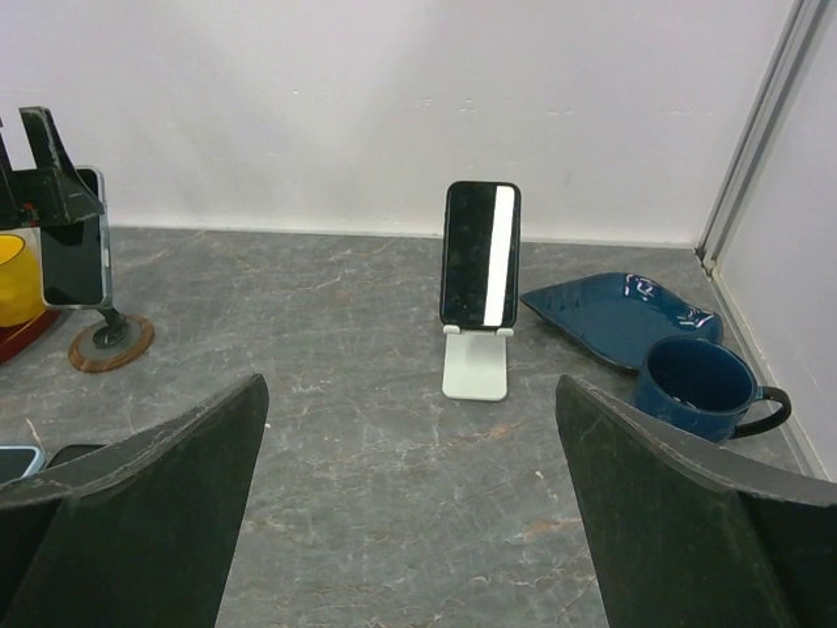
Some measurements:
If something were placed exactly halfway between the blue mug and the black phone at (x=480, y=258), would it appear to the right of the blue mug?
no
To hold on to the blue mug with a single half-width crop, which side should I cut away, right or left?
left
